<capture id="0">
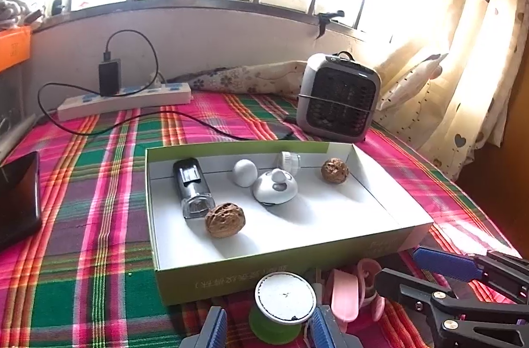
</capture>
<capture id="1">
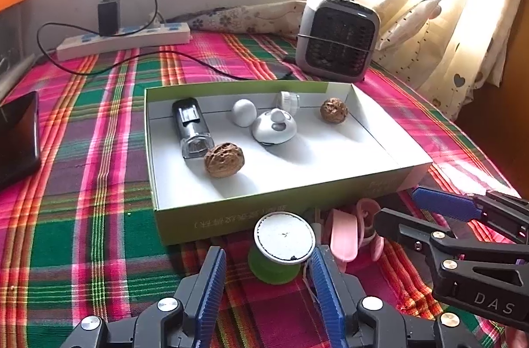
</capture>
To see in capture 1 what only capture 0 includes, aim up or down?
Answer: Up
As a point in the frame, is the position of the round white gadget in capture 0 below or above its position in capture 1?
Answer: Below
